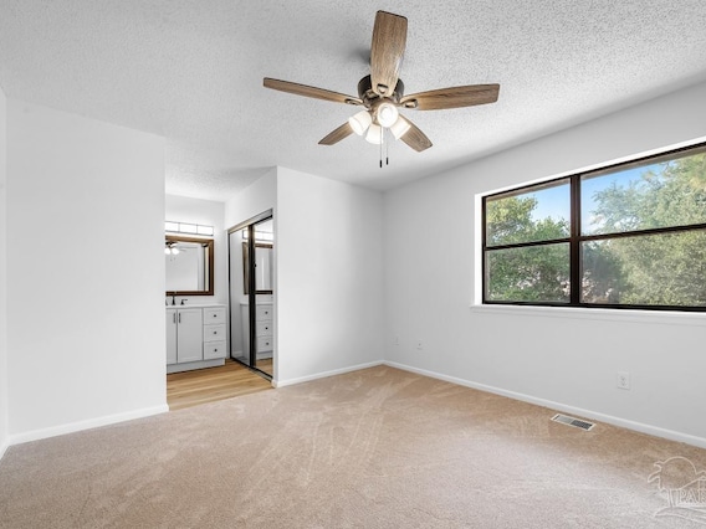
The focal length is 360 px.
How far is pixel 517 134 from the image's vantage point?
3.18 metres

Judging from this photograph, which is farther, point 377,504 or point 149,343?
point 149,343

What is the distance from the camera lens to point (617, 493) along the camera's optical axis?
1.86 metres

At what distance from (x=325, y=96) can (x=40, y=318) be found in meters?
2.61

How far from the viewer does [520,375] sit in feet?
11.2

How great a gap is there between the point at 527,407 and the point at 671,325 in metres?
1.30

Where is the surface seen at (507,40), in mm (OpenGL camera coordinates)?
(855, 1234, -1967)

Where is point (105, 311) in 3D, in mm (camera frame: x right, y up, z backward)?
(-1972, -373, -3003)

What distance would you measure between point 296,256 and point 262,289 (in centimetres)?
119

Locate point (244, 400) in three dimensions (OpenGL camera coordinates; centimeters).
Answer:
(-104, -131, -357)

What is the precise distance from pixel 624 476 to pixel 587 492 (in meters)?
0.34

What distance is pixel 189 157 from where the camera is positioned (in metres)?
3.83

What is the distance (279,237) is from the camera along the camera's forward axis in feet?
13.5

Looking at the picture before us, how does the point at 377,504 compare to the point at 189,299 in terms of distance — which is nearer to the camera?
the point at 377,504

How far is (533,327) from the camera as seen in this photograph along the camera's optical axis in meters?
3.31

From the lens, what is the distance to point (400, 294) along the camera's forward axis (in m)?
4.80

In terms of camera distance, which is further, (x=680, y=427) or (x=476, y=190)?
(x=476, y=190)

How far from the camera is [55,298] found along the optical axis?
2.81m

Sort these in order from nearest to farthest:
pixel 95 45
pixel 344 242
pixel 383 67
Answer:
1. pixel 383 67
2. pixel 95 45
3. pixel 344 242

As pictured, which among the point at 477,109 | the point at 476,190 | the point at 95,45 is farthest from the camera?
the point at 476,190

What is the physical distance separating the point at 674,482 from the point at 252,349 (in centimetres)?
433

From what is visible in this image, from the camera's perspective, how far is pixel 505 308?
11.7ft

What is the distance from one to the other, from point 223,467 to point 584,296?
3.07 m
